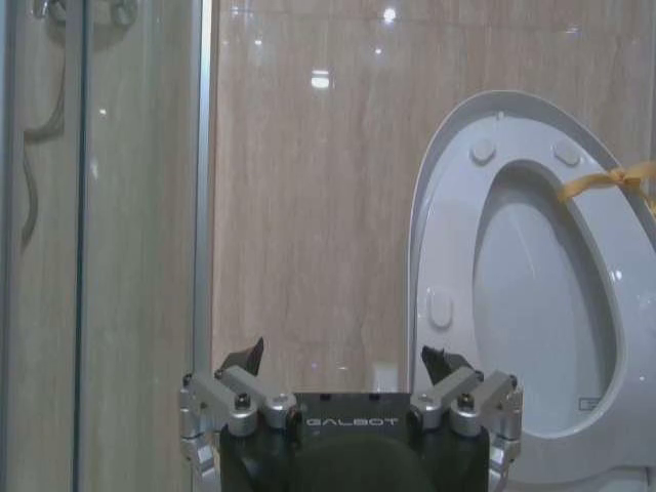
Q: The raised lid located at <533, 319> or the point at <580, 90>: which one is farther away from the camera? Tell me briefly.
A: The point at <580, 90> is the farther one.
Q: I want to know how far the point at <470, 212> is from the camera. Report lengths in centimetres. Tell me briefly.
A: Close to 50.0 centimeters.
Q: How far does the point at <593, 152> lie from the point of view of this shot? Report lengths in centimetres. Tell me briefly.
A: Maybe 52.7 centimeters.
Q: How far is the point at <630, 413> from me, looking through this camera? Report lengths in centimetres. Tell me briefly.
A: I'd say 41.2 centimeters.
